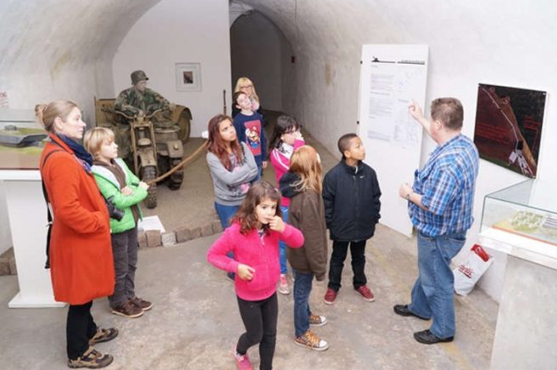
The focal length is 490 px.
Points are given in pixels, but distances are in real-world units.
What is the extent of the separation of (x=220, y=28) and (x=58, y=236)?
794 centimetres

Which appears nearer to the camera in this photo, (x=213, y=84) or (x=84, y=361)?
(x=84, y=361)

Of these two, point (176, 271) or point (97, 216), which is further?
point (176, 271)

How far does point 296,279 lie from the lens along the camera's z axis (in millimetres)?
3808

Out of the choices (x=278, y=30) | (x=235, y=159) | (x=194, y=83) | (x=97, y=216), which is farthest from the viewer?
(x=278, y=30)

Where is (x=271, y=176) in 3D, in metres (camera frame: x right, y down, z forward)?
(-0.12, -0.15, 8.39)

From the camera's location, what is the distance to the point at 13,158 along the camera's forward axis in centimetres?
419

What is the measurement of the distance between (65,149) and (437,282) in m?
2.88

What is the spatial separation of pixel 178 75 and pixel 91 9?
12.9ft

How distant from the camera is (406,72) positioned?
581 centimetres

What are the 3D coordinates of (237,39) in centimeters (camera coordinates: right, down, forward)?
(-152, -543, 1843)

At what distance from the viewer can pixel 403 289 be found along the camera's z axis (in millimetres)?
4918

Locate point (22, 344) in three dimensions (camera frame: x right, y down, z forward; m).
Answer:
(-2.08, 1.29, 4.02)

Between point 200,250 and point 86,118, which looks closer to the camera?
point 200,250

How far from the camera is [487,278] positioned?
4710 millimetres

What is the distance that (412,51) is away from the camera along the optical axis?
5659mm

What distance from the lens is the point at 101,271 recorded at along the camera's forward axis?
138 inches

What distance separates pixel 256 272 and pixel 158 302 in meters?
1.92

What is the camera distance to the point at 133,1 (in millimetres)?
8235

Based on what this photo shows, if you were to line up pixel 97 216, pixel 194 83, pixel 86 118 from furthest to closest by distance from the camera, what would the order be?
pixel 194 83 → pixel 86 118 → pixel 97 216

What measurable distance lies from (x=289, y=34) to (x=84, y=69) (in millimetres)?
6017

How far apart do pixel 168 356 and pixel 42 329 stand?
3.98ft

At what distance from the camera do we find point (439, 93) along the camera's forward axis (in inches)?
214
